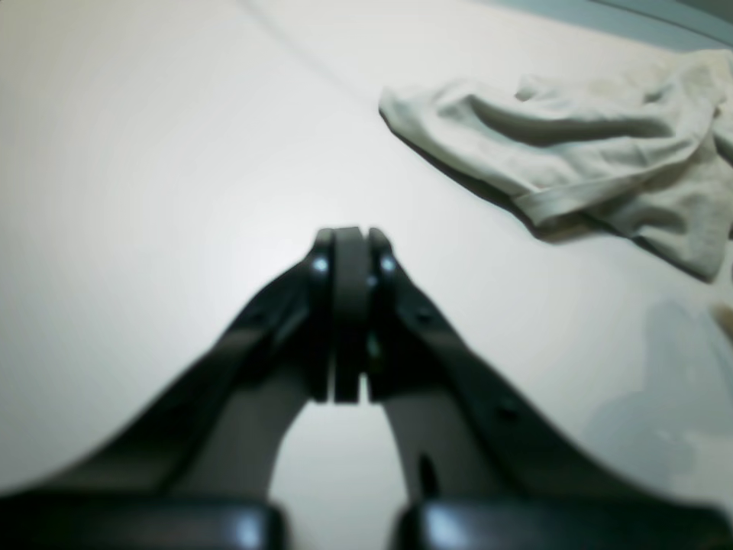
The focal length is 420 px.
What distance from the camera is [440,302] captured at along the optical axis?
0.280 m

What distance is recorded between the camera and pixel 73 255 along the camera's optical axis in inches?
10.04

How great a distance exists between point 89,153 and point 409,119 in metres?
0.247

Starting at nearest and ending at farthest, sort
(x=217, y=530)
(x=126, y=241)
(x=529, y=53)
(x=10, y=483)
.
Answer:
(x=217, y=530) → (x=10, y=483) → (x=126, y=241) → (x=529, y=53)

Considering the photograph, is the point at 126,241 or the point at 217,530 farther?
the point at 126,241

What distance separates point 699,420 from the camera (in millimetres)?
266

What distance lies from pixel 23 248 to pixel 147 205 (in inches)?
3.15

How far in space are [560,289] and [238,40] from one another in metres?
0.357

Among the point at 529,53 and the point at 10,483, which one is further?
the point at 529,53

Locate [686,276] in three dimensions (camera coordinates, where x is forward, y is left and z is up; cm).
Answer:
(32.5, -24.0, -0.2)

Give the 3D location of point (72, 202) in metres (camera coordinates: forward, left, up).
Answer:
(0.274, 0.203, 0.050)

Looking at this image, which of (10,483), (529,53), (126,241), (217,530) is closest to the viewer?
(217,530)

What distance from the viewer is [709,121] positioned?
12.91 inches

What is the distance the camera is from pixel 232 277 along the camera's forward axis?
0.870 ft

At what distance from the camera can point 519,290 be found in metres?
0.294

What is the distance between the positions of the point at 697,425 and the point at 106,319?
36.6 cm

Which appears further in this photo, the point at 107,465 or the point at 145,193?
the point at 145,193

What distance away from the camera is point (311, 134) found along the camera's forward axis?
33.9 cm

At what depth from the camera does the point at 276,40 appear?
0.394 m

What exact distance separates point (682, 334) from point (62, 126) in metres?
0.478

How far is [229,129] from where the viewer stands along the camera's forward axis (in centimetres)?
32.8

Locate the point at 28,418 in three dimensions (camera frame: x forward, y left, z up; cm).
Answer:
(20.7, 18.0, -7.6)

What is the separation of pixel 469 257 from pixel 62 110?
1.099 ft
